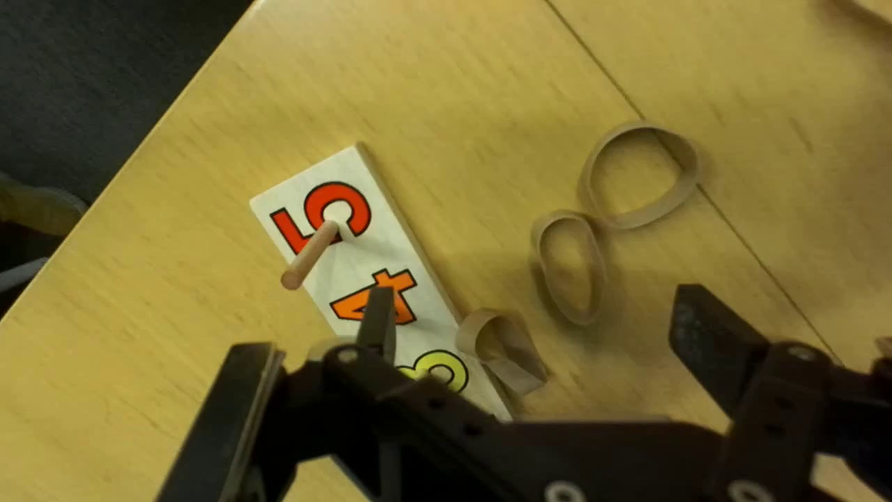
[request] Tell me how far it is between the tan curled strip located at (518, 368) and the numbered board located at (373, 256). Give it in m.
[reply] ~0.084 m
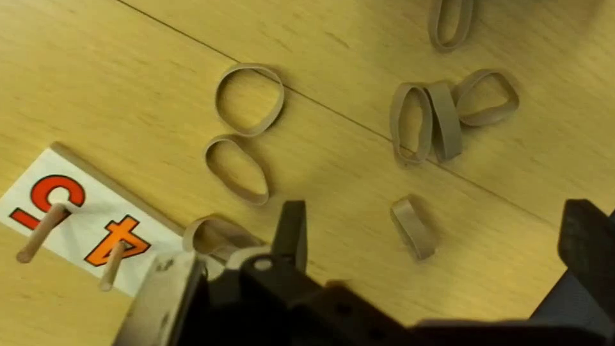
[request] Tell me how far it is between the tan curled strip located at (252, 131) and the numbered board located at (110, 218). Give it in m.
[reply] ~0.098 m
